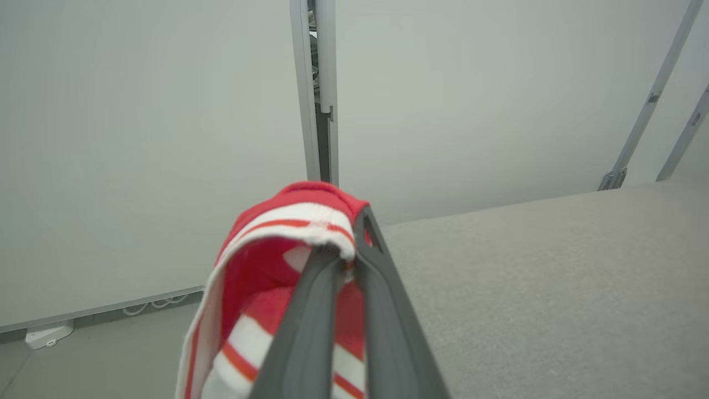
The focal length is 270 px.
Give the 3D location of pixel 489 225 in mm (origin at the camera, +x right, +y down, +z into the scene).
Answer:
(214, 44, 421)

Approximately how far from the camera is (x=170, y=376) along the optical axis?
56.3 cm

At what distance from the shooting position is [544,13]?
574 mm

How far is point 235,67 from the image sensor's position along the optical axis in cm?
47.1

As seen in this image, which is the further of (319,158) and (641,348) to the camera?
(319,158)

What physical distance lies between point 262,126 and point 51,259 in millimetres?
527

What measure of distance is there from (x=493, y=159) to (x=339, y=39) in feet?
1.76

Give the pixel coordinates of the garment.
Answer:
(288, 221)

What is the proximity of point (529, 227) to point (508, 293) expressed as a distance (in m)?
0.15

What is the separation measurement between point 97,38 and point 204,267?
0.50 meters

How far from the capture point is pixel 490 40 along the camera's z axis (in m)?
0.57

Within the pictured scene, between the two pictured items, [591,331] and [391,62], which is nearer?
[591,331]

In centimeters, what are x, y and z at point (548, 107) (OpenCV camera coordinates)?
(53.3, -24.7, 72.2)

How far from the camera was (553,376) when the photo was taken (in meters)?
0.23

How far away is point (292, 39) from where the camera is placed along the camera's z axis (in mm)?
474

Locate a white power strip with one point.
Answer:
(50, 335)

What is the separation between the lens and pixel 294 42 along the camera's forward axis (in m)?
0.48

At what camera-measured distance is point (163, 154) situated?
0.51 m

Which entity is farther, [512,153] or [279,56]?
[512,153]

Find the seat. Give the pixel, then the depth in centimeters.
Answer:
(554, 277), 31.7 centimeters
